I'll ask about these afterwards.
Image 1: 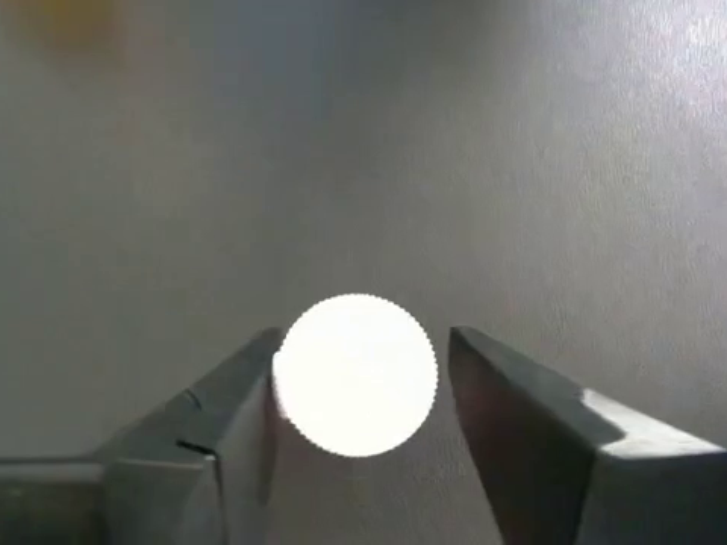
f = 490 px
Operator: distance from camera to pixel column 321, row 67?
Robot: Its depth is about 184 mm.
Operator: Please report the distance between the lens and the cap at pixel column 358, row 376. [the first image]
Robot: About 84 mm.
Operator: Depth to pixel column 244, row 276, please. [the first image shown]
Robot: It's roughly 155 mm from the lens.
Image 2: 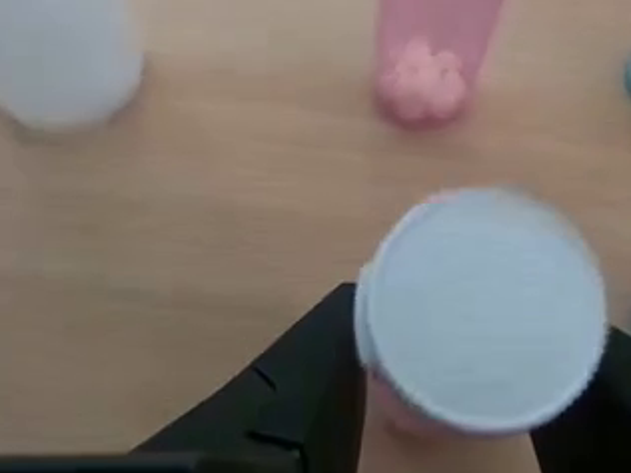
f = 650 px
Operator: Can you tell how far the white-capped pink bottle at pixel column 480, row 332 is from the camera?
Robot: Looks like 66 mm.
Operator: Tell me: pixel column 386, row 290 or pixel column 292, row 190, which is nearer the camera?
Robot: Pixel column 386, row 290 is nearer.
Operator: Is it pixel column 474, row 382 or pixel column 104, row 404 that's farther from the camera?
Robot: Pixel column 104, row 404 is farther.
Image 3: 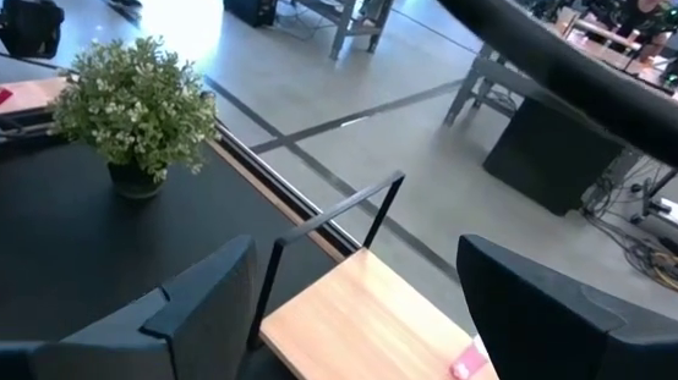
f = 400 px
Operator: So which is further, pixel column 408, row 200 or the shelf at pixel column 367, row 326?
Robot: Pixel column 408, row 200 is further away.
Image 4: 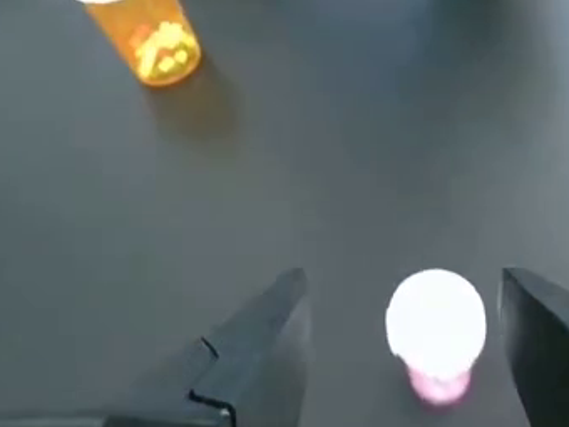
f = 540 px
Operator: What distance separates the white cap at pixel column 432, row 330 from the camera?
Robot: 143 mm from the camera.
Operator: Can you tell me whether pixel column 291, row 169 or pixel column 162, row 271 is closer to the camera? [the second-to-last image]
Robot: Pixel column 162, row 271, I think.
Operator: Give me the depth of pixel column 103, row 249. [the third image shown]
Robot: Looks like 484 mm.
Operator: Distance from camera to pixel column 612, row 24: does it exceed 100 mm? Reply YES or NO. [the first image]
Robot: YES
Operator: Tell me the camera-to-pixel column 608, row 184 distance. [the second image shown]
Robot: Depth: 138 mm.
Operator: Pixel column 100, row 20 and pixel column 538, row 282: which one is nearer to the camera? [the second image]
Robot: Pixel column 538, row 282 is in front.
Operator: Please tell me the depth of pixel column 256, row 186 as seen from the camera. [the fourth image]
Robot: Approximately 264 mm.
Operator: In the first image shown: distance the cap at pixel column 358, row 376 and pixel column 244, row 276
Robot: Roughly 82 mm.
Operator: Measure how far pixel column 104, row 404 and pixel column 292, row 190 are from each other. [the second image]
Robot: They're about 55 mm apart.
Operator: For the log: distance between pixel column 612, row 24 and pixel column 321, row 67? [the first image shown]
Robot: Estimated: 113 mm.
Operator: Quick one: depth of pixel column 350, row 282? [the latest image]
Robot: Looks like 226 mm.
